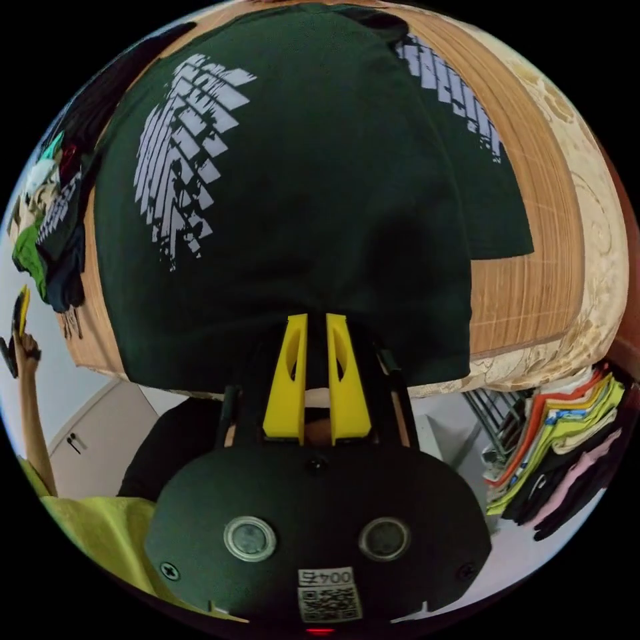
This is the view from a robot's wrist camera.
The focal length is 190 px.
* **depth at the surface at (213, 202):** 6.8in.
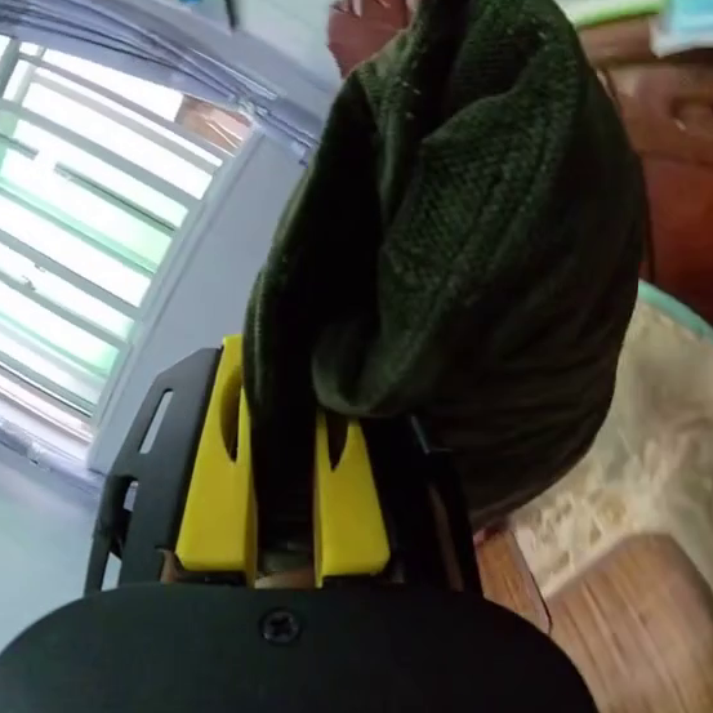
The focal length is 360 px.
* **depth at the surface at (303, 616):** 1.8in.
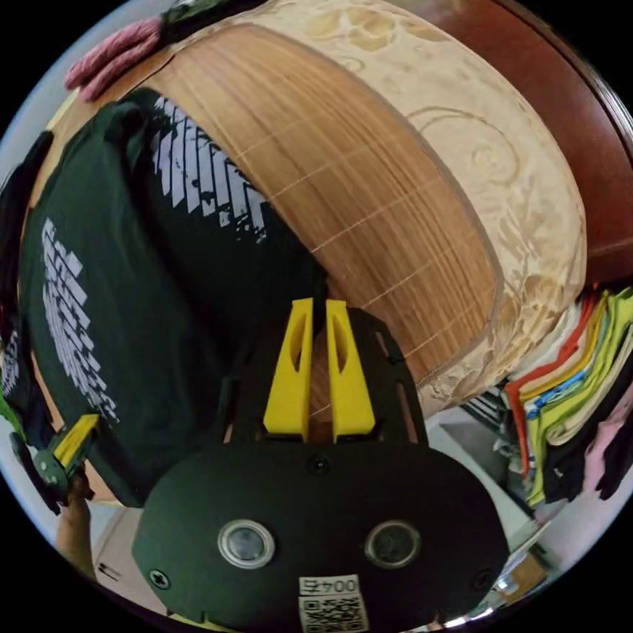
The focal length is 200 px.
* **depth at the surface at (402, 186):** 8.3in.
